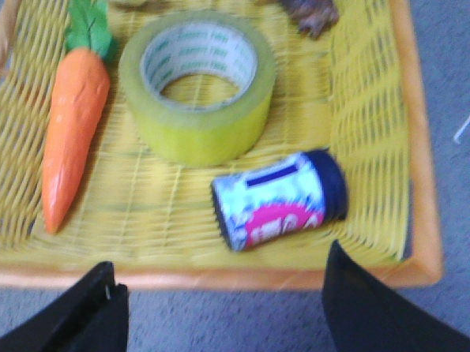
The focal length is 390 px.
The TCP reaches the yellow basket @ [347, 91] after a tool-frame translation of 9.7 centimeters to the right, 3.0 centimeters up and 20.7 centimeters forward.
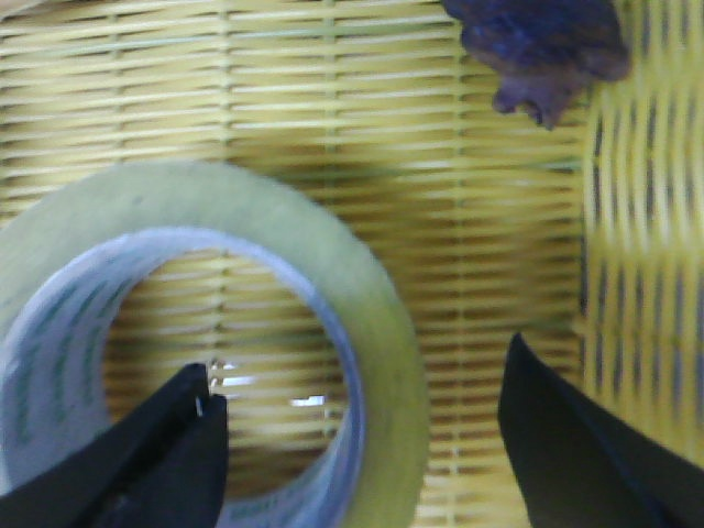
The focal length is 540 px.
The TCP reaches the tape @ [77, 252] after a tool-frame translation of 6.1 centimeters to the left, 2.9 centimeters up and 1.1 centimeters forward.
